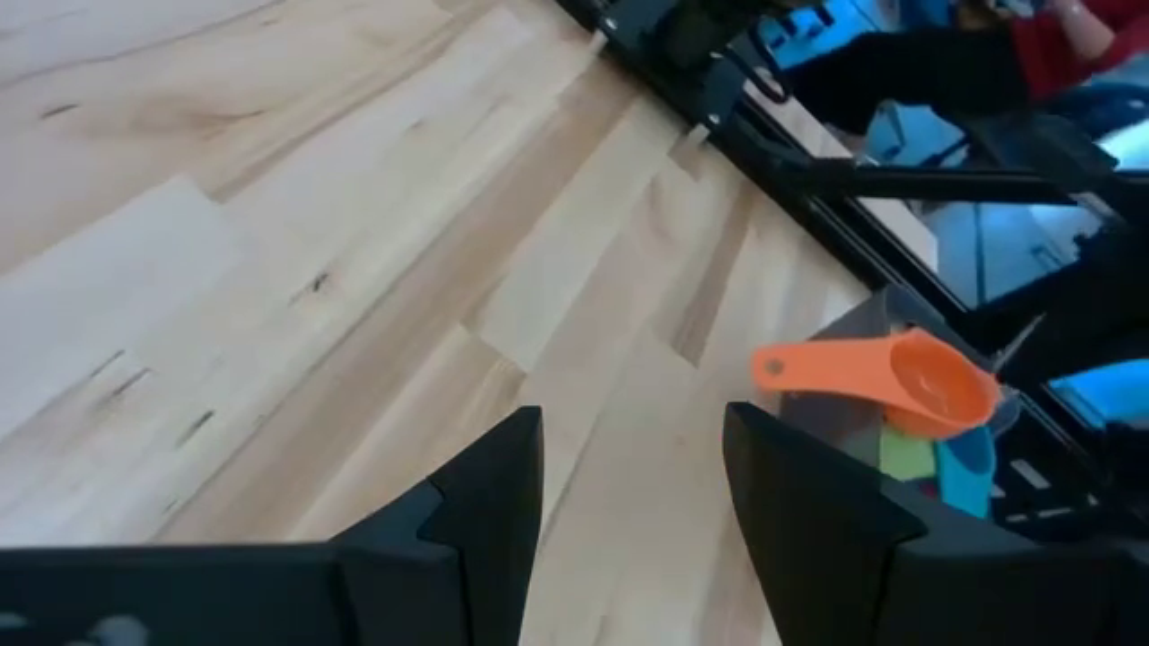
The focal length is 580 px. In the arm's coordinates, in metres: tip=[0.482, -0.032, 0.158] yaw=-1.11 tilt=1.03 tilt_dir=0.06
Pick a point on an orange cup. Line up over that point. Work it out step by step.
Orange cup: at (903, 370)
Spot straight below the gripper: (387, 564)
Error right in the image ≈ 0.238 m
Error up in the image ≈ 0.108 m
Image right, in the arm's axes = (cos(yaw), sin(yaw)) = (cos(-1.11), sin(-1.11)) = (0.445, -0.896)
Image up, in the arm's axes = (-sin(yaw), cos(yaw)) = (0.896, 0.445)
Move = error right × image right + error up × image up = 0.238 × (0.445, -0.896) + 0.108 × (0.896, 0.445) = (0.203, -0.165) m
New position = tip + move = (0.482, -0.032) + (0.203, -0.165) = (0.685, -0.197) m
Distance to move = √(0.203² + (-0.165)²) = 0.262 m
Already lined up (within 0.02 m)? 0.262 ≥ 0.02, so no
